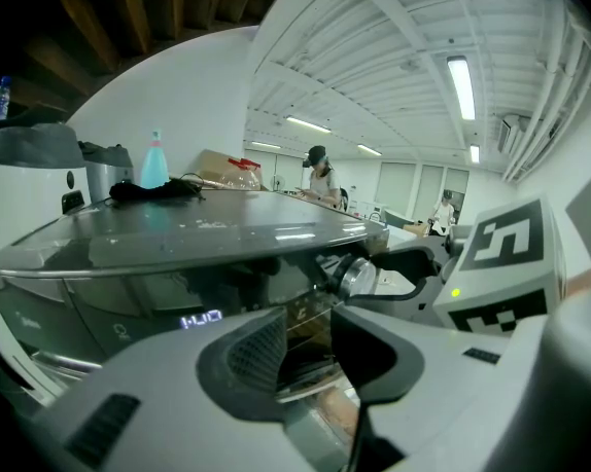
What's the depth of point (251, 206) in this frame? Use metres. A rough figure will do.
0.3
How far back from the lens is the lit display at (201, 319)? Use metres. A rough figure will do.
0.1
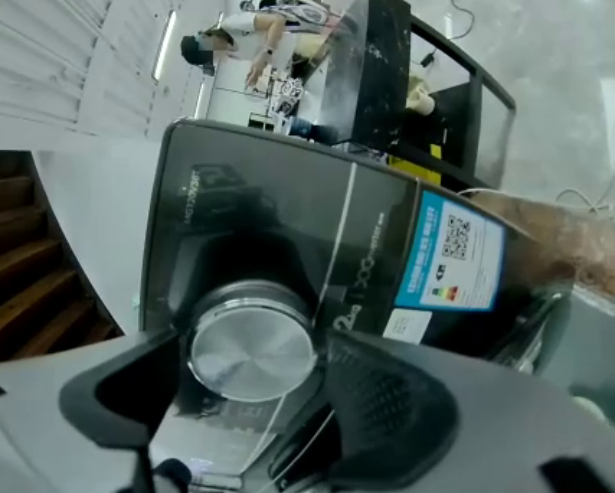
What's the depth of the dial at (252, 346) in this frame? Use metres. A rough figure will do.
0.1
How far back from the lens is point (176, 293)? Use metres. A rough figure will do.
0.1
